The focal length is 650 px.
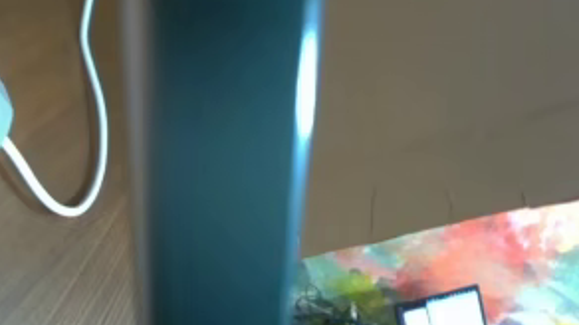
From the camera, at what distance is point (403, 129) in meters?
0.92

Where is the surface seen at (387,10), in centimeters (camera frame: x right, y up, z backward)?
(12.3, 19.4, -85.8)

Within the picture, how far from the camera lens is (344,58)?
882 millimetres

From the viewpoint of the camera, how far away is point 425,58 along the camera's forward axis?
881 mm

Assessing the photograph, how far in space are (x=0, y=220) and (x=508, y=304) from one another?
2476mm

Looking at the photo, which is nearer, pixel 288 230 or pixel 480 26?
pixel 288 230

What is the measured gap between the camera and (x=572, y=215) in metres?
2.54

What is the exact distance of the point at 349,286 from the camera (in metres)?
2.58

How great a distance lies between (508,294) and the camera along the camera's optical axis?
2.61m

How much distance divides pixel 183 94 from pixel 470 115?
904mm

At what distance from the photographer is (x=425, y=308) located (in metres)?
2.48

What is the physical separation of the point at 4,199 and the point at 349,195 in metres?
0.59

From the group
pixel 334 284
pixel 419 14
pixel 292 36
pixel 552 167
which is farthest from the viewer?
pixel 334 284

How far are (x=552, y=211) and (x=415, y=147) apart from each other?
5.924ft

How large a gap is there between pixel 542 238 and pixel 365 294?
69.3cm

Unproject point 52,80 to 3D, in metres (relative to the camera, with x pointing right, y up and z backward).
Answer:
(-0.214, 0.075, -0.562)

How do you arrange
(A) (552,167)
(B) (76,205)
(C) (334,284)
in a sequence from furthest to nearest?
(C) (334,284), (A) (552,167), (B) (76,205)

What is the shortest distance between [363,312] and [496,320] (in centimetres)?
52.4

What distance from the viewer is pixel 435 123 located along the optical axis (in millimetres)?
915

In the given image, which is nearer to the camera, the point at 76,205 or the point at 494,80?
the point at 76,205

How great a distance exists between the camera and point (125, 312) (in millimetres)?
597

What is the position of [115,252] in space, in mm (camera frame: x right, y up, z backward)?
(-169, -88, -608)

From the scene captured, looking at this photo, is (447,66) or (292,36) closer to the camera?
(292,36)
